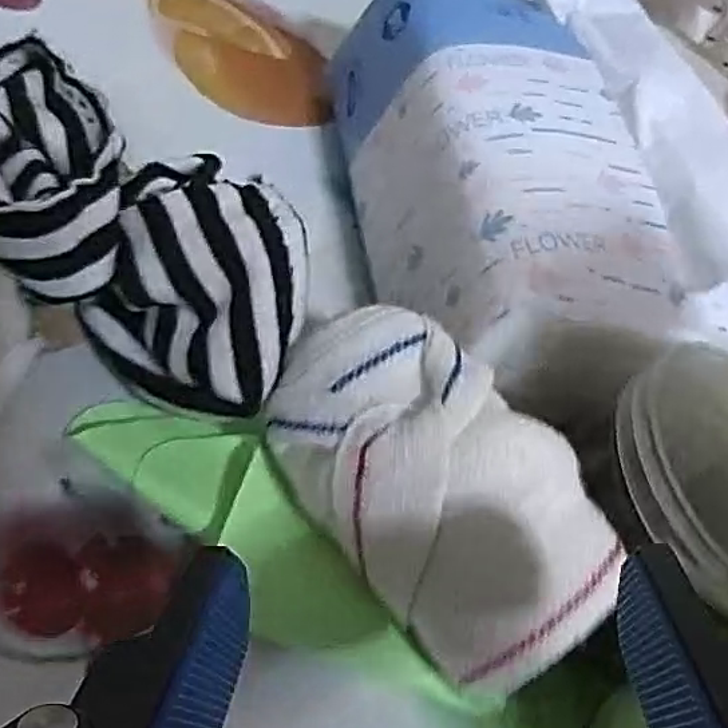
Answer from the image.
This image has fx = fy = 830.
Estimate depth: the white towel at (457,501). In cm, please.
14.4 cm

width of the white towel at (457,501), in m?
0.042 m

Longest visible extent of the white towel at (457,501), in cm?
7.6 cm

